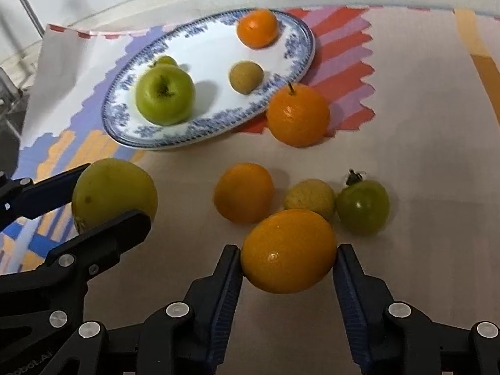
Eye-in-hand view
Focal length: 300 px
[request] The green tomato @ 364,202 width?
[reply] 2.7 centimeters
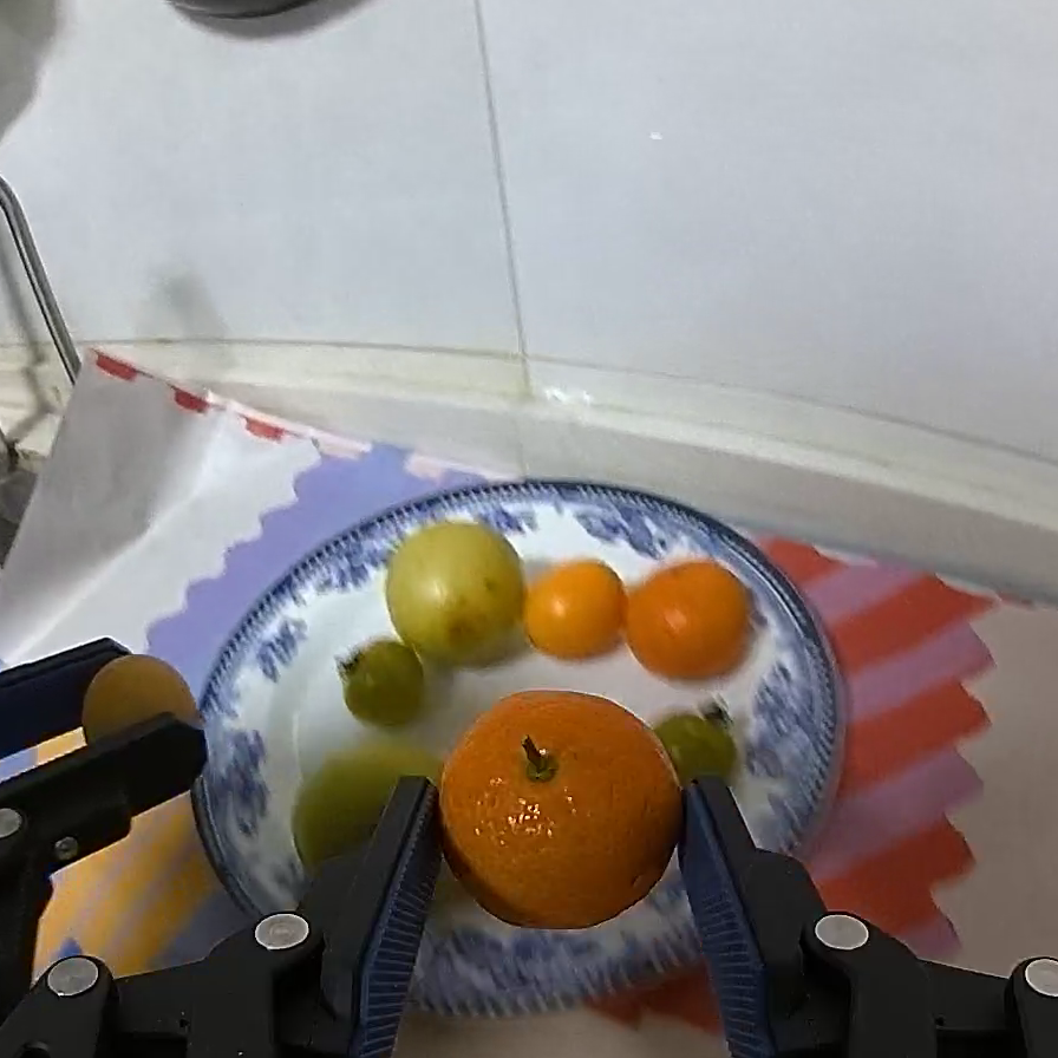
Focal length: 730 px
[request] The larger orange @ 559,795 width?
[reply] 3.8 centimeters
